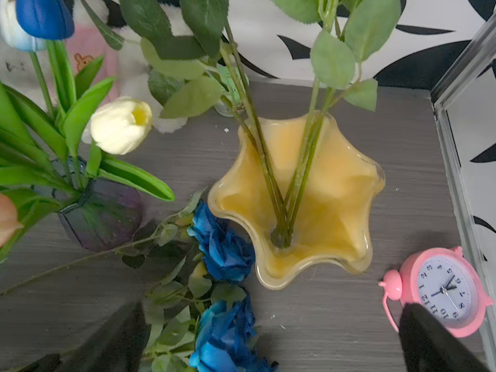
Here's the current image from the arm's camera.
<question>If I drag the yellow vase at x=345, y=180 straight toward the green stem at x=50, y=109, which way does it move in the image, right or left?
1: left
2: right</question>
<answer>1: left</answer>
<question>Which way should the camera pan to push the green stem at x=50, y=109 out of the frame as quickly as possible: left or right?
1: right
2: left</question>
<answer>1: right</answer>
